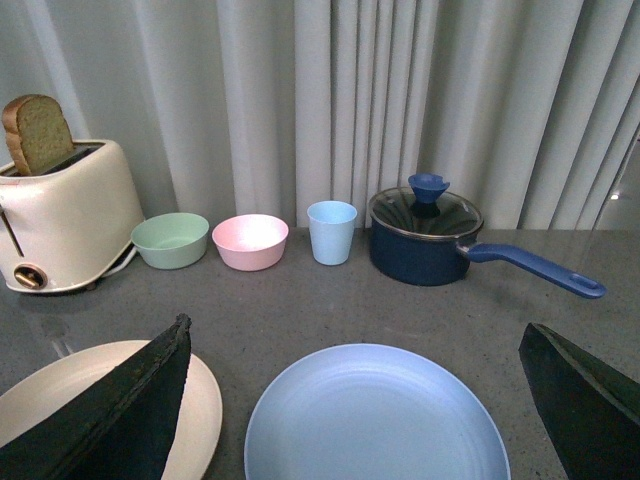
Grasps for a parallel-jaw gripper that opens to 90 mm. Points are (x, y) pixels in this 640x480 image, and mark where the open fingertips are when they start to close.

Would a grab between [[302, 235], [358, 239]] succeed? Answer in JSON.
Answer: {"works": true}

